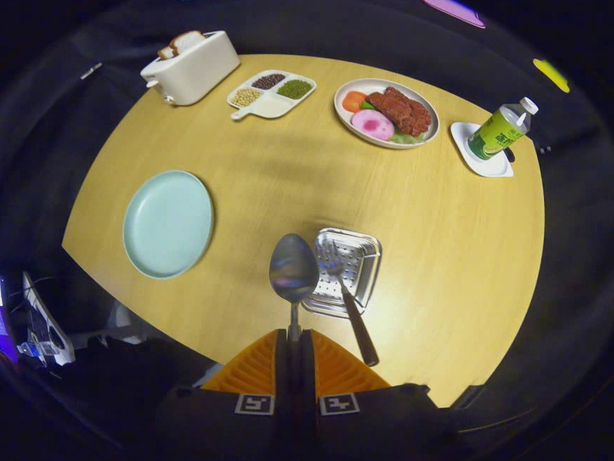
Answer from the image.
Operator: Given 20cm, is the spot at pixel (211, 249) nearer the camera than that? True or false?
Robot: false
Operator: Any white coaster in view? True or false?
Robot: true
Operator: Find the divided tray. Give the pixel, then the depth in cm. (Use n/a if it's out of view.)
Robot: (270, 95), 39.8cm
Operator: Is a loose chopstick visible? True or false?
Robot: false
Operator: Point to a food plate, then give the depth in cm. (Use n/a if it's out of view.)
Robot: (387, 112), 34.4cm
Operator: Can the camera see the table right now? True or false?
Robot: true
